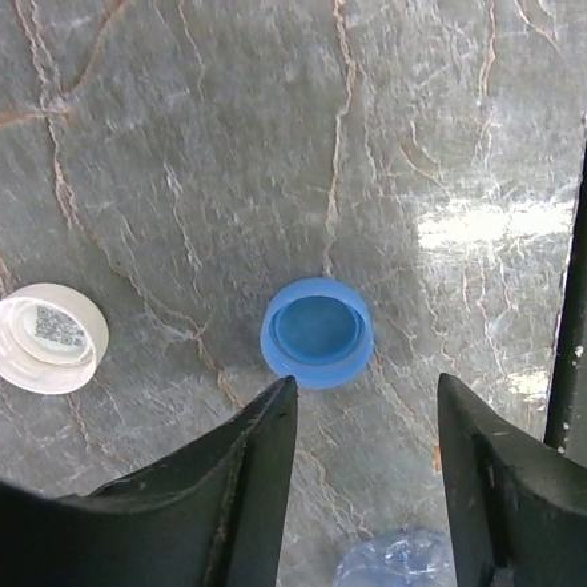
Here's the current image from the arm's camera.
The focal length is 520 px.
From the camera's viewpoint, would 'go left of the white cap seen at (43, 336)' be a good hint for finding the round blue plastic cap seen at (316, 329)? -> no
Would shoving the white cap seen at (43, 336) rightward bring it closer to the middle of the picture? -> yes
